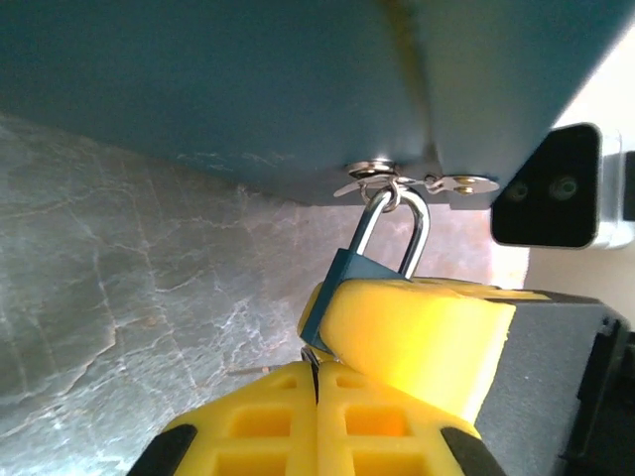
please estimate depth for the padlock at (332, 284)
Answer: 9.2 centimeters
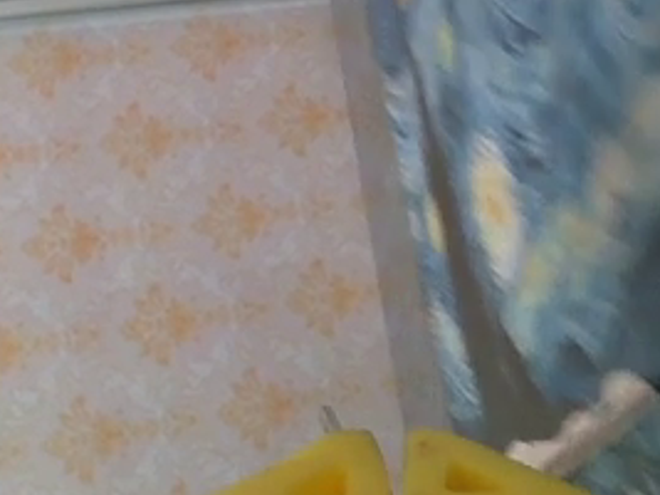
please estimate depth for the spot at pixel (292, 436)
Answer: 73.9 centimeters
